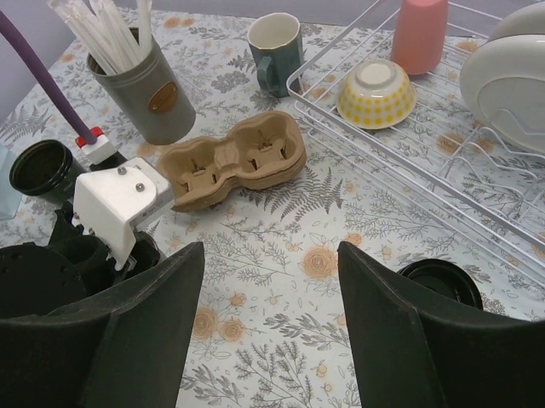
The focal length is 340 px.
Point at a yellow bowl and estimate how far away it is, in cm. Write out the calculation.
Position in the image: (375, 90)
Edge pixels: (344, 79), (411, 112)
Size in the image = √((411 - 344)² + (112 - 79)²) = 75 px
Actual size ≈ 11.0 cm
Depth = focal length × actual size / size in the image = 340 × 11.0 / 75 = 49.9 cm
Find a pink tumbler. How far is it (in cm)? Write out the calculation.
Position in the image: (419, 34)
Edge pixels: (394, 31), (444, 40)
Size in the image = √((444 - 394)² + (40 - 31)²) = 51 px
Actual size ≈ 7.2 cm
Depth = focal length × actual size / size in the image = 340 × 7.2 / 51 = 48.0 cm
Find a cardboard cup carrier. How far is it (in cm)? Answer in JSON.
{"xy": [233, 161], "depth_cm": 46.1}
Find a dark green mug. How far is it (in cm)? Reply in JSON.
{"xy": [278, 46], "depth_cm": 51.3}
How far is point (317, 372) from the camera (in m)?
0.387
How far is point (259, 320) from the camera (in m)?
0.425
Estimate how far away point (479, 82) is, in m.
0.385
